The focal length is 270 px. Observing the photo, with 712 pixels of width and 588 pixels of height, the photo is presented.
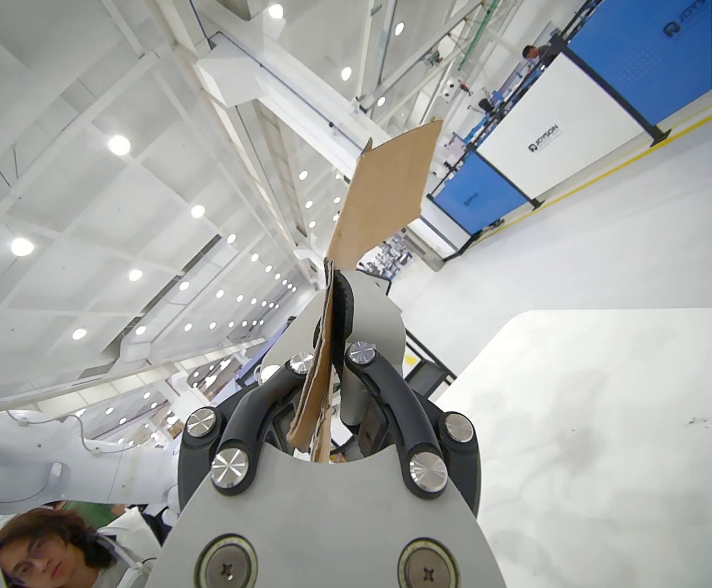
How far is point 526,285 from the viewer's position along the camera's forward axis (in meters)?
2.017

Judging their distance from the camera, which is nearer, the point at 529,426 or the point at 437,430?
the point at 437,430

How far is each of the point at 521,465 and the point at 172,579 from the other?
40.1cm

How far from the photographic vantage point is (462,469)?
63 mm

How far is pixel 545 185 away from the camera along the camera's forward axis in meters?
2.870

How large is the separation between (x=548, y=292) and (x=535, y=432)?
6.032ft

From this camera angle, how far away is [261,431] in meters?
0.070

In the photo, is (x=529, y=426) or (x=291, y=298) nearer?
(x=529, y=426)

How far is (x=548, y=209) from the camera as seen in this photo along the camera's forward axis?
2765mm

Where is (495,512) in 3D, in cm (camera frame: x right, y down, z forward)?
(18.8, 25.7, 28.7)

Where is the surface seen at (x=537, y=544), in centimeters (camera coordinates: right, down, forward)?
(19.6, 24.2, 22.6)

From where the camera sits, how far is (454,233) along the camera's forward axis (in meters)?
3.992

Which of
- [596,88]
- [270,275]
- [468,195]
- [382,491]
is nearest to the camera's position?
[382,491]

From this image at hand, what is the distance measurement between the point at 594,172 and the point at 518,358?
10.463 ft

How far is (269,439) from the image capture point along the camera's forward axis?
7.3 centimetres

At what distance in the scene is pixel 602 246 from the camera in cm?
155.0

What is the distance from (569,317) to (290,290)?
5.377m

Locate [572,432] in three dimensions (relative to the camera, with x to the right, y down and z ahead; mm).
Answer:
(275, 164, 280)

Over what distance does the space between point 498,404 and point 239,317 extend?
564.2 cm

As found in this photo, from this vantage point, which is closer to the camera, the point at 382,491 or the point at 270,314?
the point at 382,491

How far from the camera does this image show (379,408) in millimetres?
78

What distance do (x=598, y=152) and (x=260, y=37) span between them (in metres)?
3.312

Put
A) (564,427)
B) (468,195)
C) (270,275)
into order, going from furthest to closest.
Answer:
(270,275), (468,195), (564,427)
